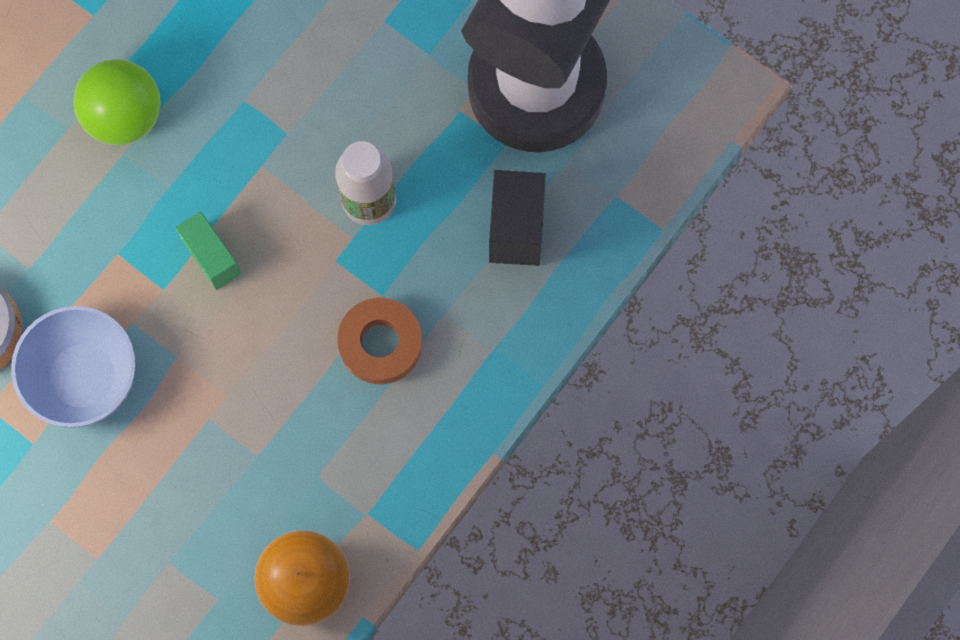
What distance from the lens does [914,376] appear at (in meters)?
2.607

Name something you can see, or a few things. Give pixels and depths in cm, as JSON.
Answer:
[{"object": "block", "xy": [517, 217], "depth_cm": 160.4}]

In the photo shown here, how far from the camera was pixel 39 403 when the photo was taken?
1616mm

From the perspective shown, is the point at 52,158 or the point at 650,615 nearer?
the point at 52,158

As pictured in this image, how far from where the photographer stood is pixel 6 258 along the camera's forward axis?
1.665m

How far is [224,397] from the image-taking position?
163.7cm

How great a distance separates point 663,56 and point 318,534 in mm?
505

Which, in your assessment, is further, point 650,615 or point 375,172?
point 650,615

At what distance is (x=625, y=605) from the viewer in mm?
2539

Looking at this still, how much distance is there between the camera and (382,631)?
253.2 centimetres

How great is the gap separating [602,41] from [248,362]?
408mm

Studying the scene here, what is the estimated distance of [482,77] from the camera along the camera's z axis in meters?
1.664

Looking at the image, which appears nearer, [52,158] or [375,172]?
[375,172]

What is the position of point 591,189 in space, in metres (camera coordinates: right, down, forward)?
(0.094, -0.110, 1.677)

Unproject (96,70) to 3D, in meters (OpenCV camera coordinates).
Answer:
(-0.314, -0.204, 1.636)

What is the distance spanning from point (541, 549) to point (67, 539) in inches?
40.89

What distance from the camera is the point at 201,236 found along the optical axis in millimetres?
1632

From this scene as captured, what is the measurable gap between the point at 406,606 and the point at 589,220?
3.263 ft
